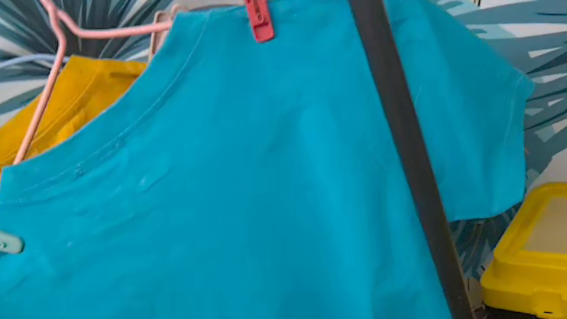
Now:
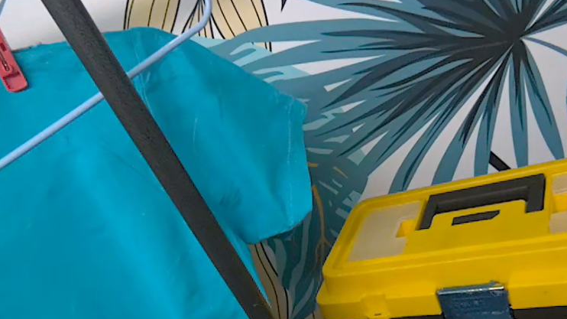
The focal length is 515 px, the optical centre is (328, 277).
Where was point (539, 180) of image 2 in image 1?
out of view
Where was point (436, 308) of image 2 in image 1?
out of view
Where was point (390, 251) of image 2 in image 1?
out of view
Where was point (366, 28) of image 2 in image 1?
out of view
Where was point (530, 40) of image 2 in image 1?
out of view
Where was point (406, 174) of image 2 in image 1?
out of view
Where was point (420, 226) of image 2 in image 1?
out of view
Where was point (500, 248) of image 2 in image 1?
out of view
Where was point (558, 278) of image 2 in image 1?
out of view
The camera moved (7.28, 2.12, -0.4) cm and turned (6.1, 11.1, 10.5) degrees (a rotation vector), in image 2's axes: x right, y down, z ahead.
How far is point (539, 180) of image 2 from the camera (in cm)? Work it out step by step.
Same point in image 1: out of view, so can't triangulate
Depth ≈ 53.5 cm
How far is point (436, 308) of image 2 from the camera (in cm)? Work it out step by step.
Same point in image 1: out of view, so can't triangulate
Depth ≈ 51.8 cm
